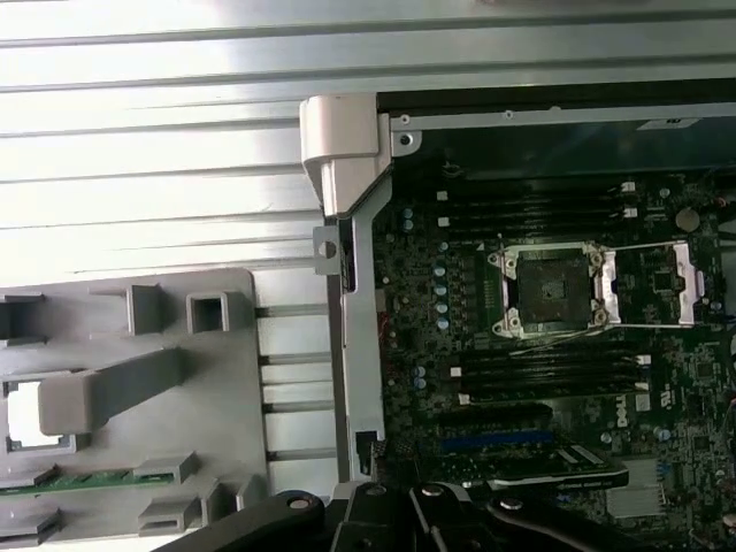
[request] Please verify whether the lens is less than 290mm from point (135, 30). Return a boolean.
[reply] false
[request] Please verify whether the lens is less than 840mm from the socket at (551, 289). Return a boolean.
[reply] true
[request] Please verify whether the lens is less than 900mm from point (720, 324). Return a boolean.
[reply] true
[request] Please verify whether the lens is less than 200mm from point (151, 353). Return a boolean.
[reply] false
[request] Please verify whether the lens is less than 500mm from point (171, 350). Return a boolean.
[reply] true
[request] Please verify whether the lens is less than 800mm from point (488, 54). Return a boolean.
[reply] true
